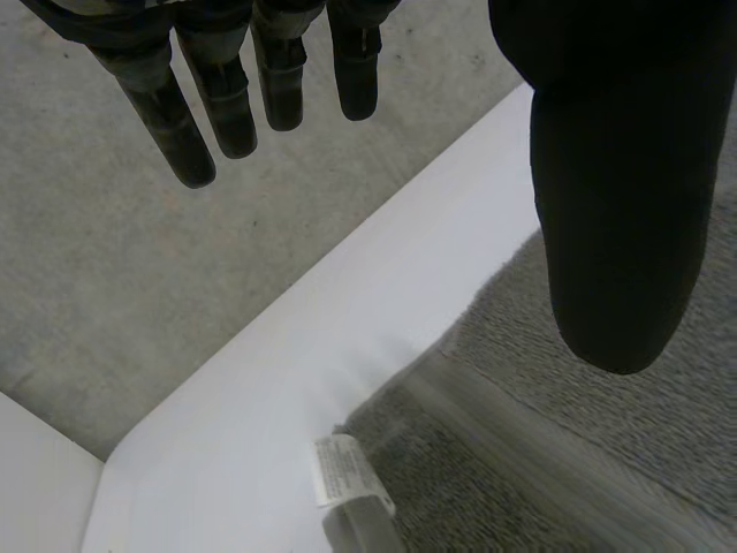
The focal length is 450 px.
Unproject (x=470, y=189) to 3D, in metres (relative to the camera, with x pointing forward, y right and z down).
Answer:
(0.524, 0.117, -0.105)

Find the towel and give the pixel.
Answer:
(645, 404)

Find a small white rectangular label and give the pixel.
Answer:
(347, 470)

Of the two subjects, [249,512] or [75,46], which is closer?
[249,512]

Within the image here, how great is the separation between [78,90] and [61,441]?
0.419m

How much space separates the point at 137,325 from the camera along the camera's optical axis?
0.584 metres

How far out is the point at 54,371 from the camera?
558 mm

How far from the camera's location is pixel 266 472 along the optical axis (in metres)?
0.348

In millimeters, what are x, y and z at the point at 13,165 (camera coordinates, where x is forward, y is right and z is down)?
(501, -399, -129)

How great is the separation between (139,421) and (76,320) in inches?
6.21

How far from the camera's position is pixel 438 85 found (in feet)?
2.220

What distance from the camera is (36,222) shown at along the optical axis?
0.520 metres

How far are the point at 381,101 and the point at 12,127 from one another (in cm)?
44.9

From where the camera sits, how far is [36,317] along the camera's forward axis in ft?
1.770

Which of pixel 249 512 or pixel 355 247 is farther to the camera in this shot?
pixel 355 247

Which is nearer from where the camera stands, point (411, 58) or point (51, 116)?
point (51, 116)

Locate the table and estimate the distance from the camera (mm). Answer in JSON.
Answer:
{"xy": [288, 392], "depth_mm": 425}

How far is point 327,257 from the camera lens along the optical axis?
2.135ft

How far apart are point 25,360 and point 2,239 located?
0.484 ft

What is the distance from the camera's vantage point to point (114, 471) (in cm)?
53.2
